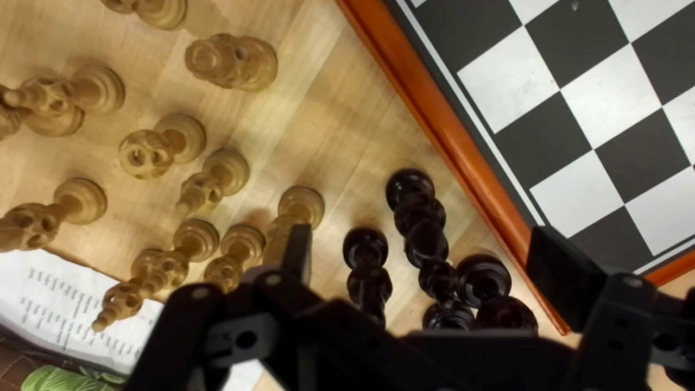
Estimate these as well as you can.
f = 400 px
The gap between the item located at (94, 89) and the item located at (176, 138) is 2.4 centimeters.
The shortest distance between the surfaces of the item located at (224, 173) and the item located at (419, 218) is 8.6 centimeters.
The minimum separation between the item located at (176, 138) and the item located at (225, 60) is 3.8 centimeters.
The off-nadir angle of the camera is 17°.
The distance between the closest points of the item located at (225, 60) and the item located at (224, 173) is 3.9 centimeters.
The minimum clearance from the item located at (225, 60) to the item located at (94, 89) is 7.2 centimeters.
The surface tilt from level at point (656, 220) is 0°.
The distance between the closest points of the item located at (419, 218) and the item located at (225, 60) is 9.0 centimeters.
